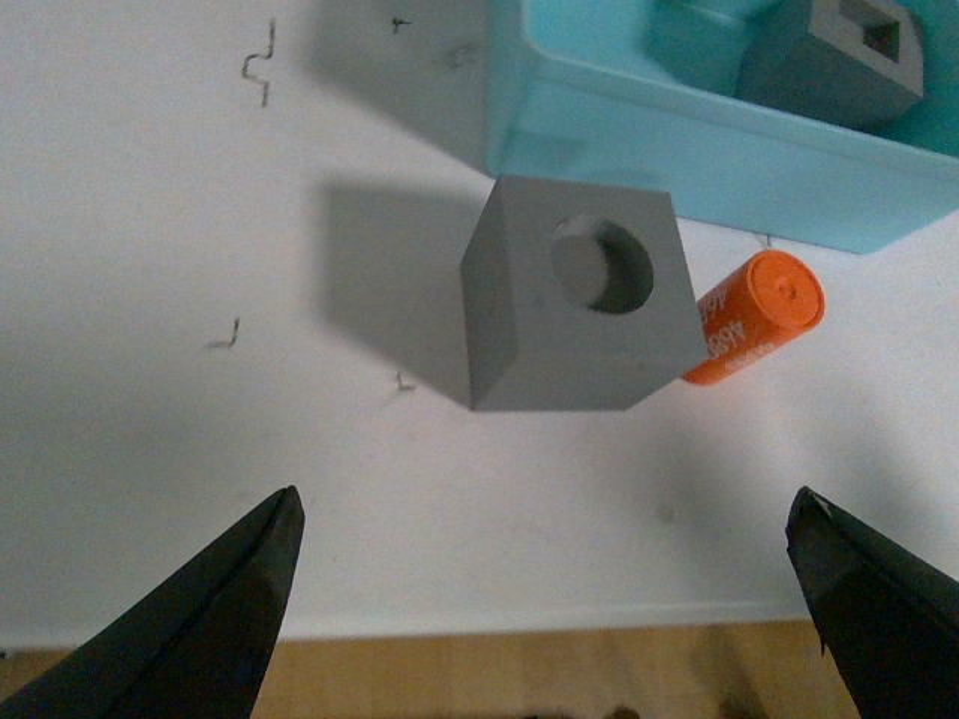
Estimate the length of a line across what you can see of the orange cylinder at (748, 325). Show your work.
True span ≈ 4.3 cm
Endpoints: (723, 282), (765, 354)
Span in the image = √((765 − 723)² + (354 − 282)²) = 83 px
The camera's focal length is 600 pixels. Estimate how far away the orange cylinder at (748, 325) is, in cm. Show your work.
Distance = focal length × true span / span in the image = 600 × 4.3 / 83 = 31.1 cm
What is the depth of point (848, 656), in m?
0.09
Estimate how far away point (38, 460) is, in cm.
25.6
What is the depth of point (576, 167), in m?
0.35
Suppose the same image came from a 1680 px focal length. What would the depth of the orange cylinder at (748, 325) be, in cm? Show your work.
Distance = focal length × true span / span in the image = 1680 × 4.3 / 83 = 87.0 cm
